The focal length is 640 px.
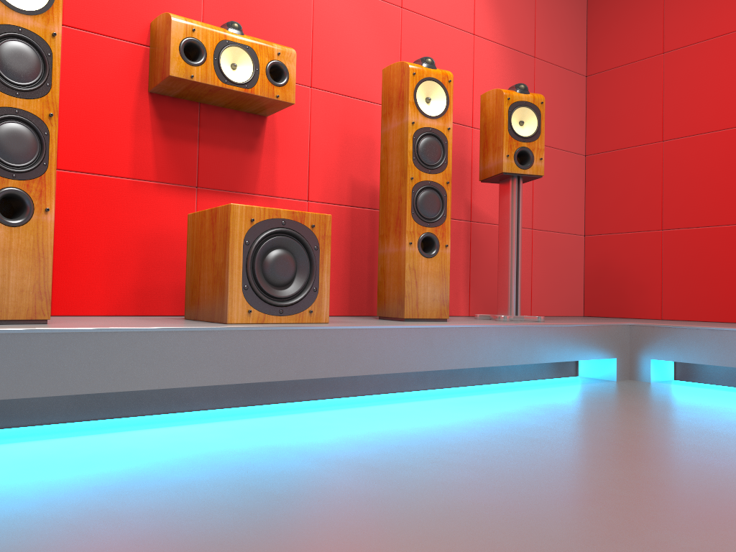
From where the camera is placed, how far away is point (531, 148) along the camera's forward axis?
9.18ft

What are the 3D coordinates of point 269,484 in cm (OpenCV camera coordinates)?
(-18, 37, 114)

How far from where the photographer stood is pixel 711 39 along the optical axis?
11.1 ft

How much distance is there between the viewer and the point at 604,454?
1.42 metres

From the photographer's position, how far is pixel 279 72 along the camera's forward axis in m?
2.46

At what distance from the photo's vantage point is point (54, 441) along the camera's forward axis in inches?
56.3

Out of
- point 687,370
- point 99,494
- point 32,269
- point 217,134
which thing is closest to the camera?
point 99,494

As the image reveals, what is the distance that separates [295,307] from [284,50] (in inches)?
41.8

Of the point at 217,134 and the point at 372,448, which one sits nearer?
the point at 372,448

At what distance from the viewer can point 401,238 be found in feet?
8.08

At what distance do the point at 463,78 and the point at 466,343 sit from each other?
1.70 metres

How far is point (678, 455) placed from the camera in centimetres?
143

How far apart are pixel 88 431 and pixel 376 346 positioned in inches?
33.4

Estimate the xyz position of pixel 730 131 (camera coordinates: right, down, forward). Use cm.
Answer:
(187, -75, 328)

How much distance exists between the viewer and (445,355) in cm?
216

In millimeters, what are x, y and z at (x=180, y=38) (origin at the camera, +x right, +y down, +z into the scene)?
(-647, -821, 2203)

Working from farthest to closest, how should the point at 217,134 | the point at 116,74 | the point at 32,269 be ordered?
1. the point at 217,134
2. the point at 116,74
3. the point at 32,269

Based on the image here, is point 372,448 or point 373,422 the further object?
point 373,422

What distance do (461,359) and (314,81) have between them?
1400mm

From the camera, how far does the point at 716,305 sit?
331 centimetres

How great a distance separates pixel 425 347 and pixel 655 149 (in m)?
2.29

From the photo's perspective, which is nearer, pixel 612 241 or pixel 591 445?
pixel 591 445

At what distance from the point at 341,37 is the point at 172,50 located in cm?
94
